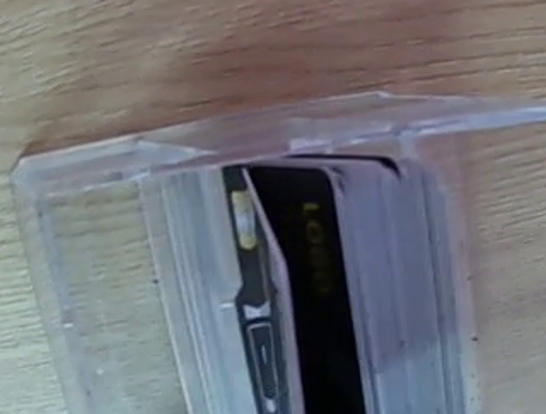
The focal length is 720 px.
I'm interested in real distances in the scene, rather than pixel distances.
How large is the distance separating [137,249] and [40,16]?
0.205ft

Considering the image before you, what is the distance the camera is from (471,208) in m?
0.18

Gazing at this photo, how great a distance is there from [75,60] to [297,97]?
55mm

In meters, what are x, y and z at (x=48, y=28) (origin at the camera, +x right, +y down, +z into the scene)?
(-0.054, -0.043, 0.164)

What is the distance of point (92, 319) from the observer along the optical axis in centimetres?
17.8

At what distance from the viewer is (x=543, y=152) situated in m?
0.18

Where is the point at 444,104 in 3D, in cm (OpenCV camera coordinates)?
(4.3, -2.6, 17.6)

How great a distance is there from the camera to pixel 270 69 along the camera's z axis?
171 mm

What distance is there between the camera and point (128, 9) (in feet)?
0.54

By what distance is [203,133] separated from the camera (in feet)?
0.57

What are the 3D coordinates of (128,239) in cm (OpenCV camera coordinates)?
(-3.5, 0.8, 17.5)

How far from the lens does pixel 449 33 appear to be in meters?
0.17

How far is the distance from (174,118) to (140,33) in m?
0.02

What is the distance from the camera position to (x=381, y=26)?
0.563 ft

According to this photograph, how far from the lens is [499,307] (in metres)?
0.19

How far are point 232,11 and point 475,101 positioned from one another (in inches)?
2.54

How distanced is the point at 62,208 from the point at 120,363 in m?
0.04
